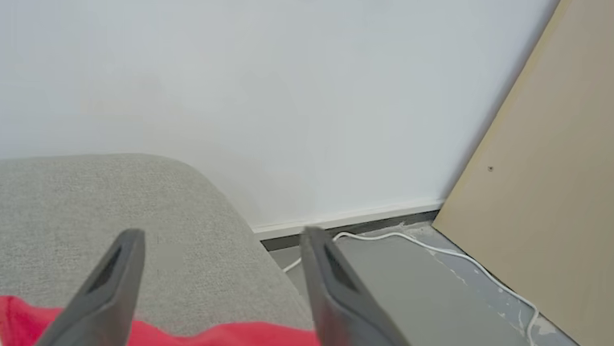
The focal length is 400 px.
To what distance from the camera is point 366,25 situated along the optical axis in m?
0.579

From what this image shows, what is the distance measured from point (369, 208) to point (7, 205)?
23.87 inches

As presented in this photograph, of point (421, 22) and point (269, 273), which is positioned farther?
point (421, 22)

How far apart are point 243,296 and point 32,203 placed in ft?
0.604

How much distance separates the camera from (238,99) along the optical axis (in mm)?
538

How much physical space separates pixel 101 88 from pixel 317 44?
283mm

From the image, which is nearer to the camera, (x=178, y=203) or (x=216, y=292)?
(x=216, y=292)

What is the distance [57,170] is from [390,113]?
1.637 ft

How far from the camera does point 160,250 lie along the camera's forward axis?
275 mm

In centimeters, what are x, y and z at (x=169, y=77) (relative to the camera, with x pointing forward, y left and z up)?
(48.0, 16.8, 11.7)

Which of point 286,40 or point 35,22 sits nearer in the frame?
point 35,22

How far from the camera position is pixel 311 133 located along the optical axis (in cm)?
62.0

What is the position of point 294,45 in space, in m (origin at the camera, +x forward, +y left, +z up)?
(0.544, 0.019, 0.164)

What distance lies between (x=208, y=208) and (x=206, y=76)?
8.49 inches

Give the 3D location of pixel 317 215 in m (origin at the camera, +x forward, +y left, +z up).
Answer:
(0.706, -0.017, -0.074)

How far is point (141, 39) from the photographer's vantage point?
44.6cm

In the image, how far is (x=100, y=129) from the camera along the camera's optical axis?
18.12 inches

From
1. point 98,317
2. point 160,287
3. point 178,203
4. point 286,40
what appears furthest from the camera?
point 286,40

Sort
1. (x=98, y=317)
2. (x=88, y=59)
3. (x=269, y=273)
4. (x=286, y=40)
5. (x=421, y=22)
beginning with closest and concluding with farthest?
1. (x=98, y=317)
2. (x=269, y=273)
3. (x=88, y=59)
4. (x=286, y=40)
5. (x=421, y=22)

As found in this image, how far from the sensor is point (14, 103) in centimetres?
40.0

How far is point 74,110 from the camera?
1.431 ft

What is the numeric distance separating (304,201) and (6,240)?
0.484 meters

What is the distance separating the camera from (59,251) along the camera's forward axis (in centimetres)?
24.1
